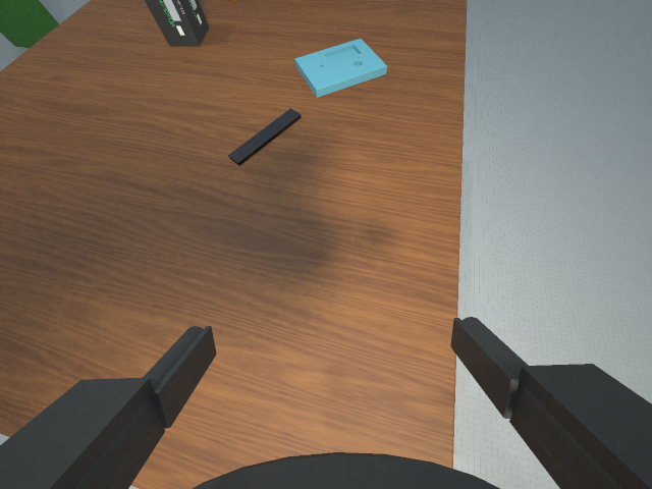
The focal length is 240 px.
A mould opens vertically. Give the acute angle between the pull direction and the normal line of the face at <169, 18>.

90 degrees

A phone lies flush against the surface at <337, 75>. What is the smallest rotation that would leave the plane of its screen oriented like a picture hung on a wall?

89 degrees

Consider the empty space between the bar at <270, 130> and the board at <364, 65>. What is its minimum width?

4.3 cm

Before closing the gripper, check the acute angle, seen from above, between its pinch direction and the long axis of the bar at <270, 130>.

47 degrees

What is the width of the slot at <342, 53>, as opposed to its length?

2.5 cm

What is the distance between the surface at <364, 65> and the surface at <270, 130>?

17.0 cm

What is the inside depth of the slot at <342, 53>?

0.5 cm

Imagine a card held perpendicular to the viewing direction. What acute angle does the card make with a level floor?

24 degrees

